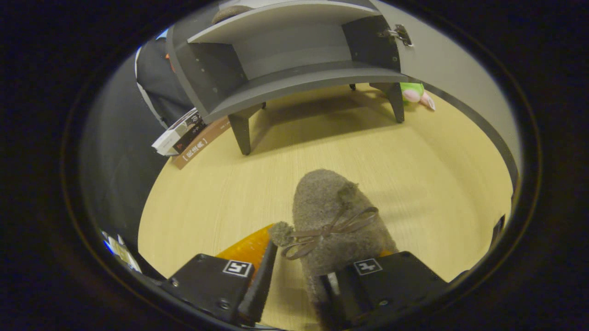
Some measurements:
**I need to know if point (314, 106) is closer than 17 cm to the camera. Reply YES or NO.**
NO

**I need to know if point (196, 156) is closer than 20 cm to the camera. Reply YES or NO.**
NO

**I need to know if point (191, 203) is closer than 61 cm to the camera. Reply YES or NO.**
YES

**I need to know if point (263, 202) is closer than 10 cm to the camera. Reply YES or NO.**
NO

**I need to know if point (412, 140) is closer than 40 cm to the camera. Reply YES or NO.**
YES

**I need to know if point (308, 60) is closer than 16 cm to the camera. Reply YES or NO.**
NO

